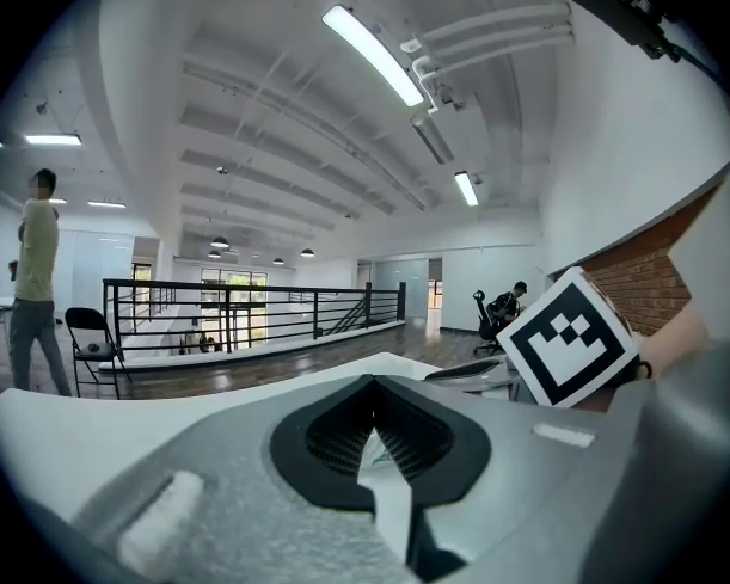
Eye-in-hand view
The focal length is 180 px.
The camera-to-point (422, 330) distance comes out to 14.1 feet.
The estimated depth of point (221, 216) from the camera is 14.5 feet.
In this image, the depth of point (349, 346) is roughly 9.9 feet.
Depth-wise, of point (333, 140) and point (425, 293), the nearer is point (333, 140).
